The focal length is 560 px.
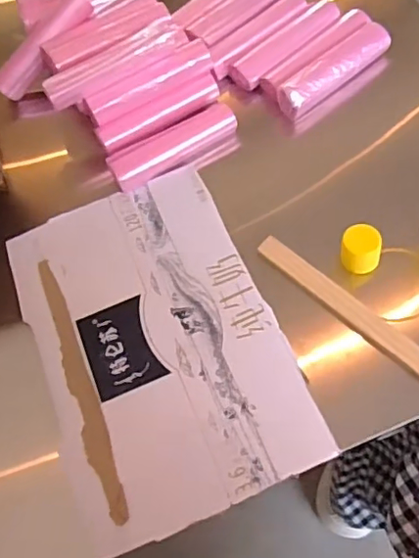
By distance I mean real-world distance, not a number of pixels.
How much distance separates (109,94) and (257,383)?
286mm

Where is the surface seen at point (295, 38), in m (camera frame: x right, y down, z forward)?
(0.085, -0.237, 0.545)

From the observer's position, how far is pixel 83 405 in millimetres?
421

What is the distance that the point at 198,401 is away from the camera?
1.371 feet

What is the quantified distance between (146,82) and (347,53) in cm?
18.8

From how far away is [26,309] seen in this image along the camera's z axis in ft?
1.515

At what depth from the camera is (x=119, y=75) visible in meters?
0.498

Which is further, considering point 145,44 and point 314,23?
point 314,23

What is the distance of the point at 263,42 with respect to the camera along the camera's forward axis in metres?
0.545

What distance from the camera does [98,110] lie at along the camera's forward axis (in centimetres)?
50.0

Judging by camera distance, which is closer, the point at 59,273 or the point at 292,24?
the point at 59,273

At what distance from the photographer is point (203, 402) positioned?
417 millimetres

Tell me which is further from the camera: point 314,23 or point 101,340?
point 314,23

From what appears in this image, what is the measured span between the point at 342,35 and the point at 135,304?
0.325 m

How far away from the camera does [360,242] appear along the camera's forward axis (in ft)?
1.424

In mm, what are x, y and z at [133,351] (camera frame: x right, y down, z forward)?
(-59, 57, 441)

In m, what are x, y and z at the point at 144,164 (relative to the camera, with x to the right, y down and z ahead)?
(-0.059, -0.103, 0.503)

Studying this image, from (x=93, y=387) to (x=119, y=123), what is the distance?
0.787 feet

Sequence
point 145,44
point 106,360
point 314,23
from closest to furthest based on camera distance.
1. point 106,360
2. point 145,44
3. point 314,23

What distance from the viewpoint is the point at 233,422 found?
1.343ft

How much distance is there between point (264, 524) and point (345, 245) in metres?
0.537

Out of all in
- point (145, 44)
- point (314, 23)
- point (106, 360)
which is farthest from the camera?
point (314, 23)

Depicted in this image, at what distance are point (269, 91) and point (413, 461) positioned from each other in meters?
0.342
